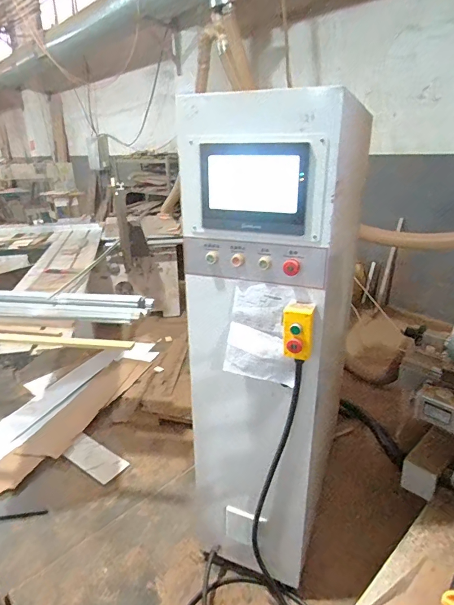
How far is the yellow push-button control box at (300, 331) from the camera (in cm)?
99.5
